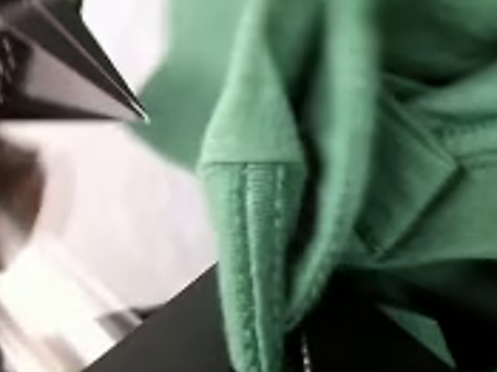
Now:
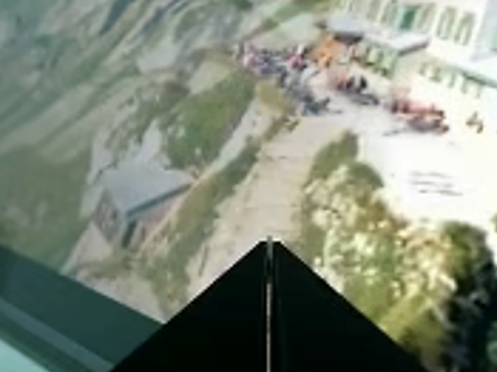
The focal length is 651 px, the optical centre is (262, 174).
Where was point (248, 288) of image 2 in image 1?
on the gripper
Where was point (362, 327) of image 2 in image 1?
on the gripper
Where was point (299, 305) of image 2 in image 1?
on the gripper
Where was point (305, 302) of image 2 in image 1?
on the gripper
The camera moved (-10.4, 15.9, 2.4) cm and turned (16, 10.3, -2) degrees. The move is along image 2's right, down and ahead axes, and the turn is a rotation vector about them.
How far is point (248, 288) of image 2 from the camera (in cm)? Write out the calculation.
Same point in image 1: it moves with the camera, so can't triangulate
Depth by eye ≈ 13.5 cm
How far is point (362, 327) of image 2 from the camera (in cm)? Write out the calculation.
Same point in image 1: it moves with the camera, so can't triangulate
Depth by eye ≈ 11.8 cm
